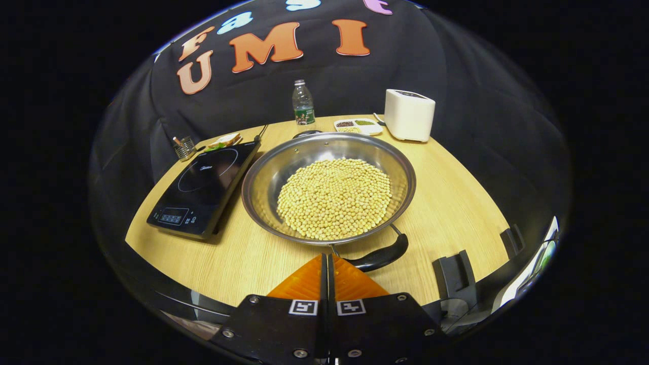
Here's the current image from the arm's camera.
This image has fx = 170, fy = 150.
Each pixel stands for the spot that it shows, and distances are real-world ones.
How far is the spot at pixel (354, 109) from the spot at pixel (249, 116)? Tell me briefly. 531 millimeters
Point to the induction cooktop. (206, 186)
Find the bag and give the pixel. The camera can't see the bag from here.
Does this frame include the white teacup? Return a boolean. False
